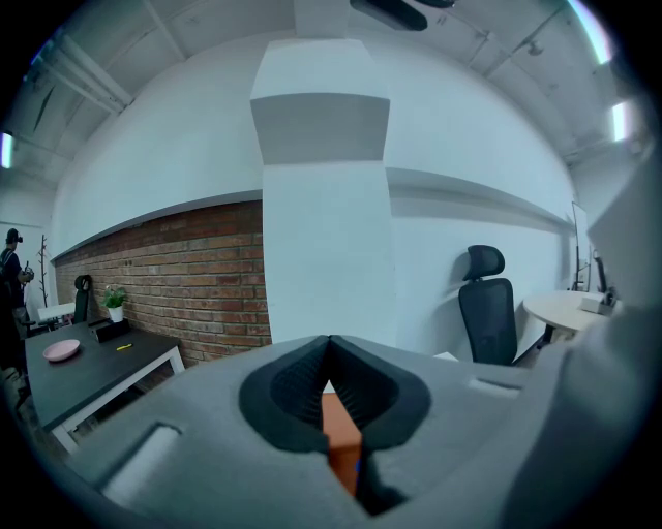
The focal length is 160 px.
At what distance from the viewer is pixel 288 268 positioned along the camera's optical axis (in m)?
0.464

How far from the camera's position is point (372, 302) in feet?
1.556

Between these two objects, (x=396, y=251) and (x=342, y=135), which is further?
(x=396, y=251)

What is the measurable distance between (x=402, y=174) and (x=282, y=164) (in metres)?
0.458

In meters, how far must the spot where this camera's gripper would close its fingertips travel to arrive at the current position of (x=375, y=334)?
0.437

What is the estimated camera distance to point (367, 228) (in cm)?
47.2

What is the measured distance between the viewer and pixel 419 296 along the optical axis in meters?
0.687

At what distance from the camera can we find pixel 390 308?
0.475 metres

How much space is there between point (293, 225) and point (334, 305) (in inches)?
10.91

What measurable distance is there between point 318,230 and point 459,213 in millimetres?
813

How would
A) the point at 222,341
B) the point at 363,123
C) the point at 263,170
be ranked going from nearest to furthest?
the point at 363,123 < the point at 263,170 < the point at 222,341

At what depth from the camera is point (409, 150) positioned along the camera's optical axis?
497mm

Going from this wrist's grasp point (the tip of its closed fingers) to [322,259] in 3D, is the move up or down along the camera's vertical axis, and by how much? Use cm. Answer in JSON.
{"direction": "up", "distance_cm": 5.7}

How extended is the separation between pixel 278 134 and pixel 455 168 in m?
0.727

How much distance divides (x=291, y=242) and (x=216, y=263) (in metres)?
0.460

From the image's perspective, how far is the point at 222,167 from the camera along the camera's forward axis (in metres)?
0.493

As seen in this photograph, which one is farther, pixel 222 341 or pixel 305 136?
pixel 222 341

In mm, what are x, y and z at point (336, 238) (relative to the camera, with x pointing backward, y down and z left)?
(-469, -70, -24)

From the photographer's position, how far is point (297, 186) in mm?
462

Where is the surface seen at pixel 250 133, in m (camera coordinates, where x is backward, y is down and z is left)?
(-0.491, -0.522, 0.319)

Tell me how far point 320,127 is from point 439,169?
1.638 ft

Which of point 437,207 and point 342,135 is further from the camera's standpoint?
point 437,207

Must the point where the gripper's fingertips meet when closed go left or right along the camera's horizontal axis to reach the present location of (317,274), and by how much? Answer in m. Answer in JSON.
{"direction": "left", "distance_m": 0.044}

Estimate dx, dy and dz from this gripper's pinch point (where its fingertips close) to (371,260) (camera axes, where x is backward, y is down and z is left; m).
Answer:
(-0.363, -0.054, -0.126)

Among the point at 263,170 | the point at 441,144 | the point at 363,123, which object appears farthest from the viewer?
the point at 441,144

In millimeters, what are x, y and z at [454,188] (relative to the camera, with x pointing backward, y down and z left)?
(-628, -373, -646)

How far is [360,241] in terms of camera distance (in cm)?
47.2
